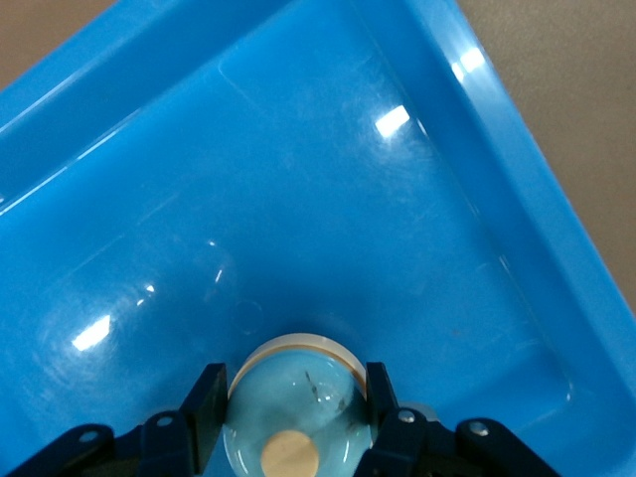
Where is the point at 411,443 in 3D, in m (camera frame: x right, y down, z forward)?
(0.024, 0.053, 0.100)

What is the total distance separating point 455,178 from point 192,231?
0.123m

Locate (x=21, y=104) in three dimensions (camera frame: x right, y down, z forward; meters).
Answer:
(-0.118, -0.053, 0.150)

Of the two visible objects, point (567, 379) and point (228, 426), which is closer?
point (228, 426)

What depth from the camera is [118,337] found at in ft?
0.631

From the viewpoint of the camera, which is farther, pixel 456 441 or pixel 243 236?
pixel 243 236

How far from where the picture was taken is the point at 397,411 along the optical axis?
0.380ft

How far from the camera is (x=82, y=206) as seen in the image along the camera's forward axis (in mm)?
186

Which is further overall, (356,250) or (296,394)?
(356,250)

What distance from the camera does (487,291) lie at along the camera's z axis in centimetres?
17.1

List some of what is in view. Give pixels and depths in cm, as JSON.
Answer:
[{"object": "blue bell", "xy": [296, 398], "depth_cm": 13.3}]

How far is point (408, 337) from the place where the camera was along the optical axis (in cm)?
17.7

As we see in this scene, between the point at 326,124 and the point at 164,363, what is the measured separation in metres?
0.140

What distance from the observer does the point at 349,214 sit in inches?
6.86

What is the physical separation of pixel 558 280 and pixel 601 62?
96 mm

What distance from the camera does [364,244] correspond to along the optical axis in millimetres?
175

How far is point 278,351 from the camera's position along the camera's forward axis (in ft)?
0.496

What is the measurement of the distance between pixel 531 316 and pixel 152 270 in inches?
6.96
